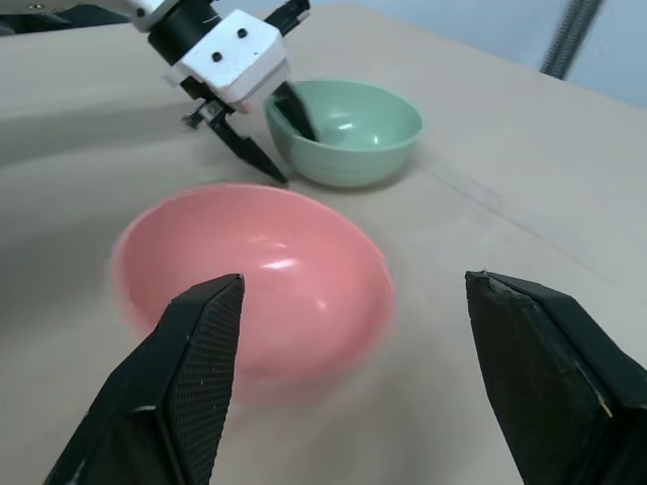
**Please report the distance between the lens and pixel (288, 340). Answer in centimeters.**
23.3 centimeters

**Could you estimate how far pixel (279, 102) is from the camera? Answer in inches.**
12.3 inches

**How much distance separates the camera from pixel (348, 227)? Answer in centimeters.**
25.5 centimeters

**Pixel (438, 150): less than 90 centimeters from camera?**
Yes

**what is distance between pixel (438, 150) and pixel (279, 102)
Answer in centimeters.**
18.9 centimeters

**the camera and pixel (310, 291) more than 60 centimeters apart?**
No

